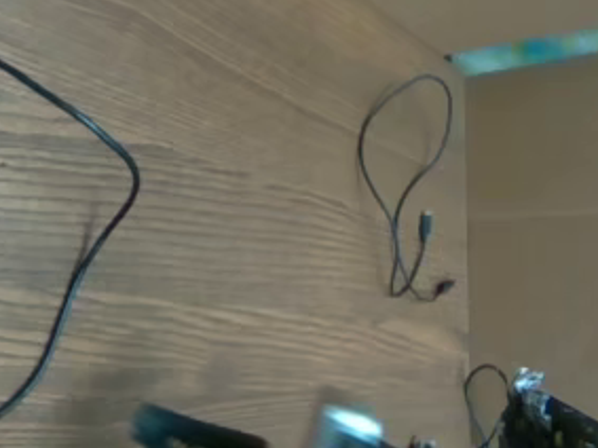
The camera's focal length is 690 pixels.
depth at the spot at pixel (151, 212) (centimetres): 52.5
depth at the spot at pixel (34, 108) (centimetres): 44.0
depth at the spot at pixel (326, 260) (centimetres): 72.8
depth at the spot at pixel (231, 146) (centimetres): 61.1
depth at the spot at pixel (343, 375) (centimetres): 74.2
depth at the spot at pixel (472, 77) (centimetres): 107.2
